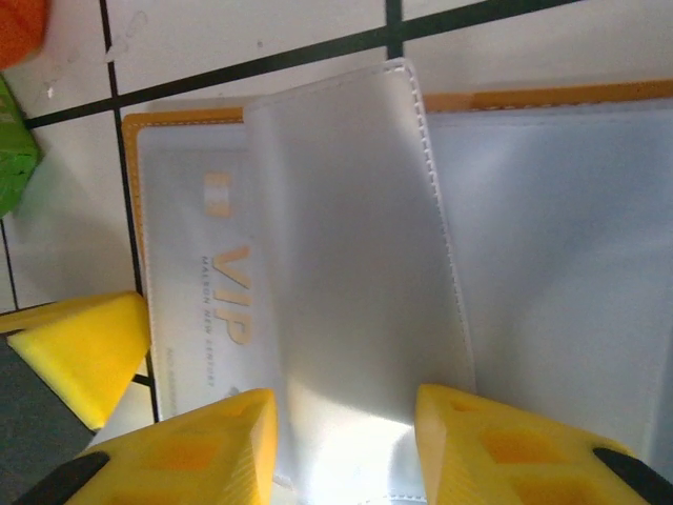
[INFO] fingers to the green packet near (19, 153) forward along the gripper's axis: 89 mm
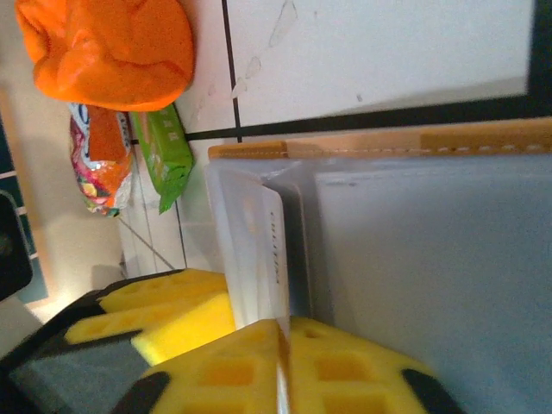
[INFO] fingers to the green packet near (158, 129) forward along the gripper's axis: 107 mm
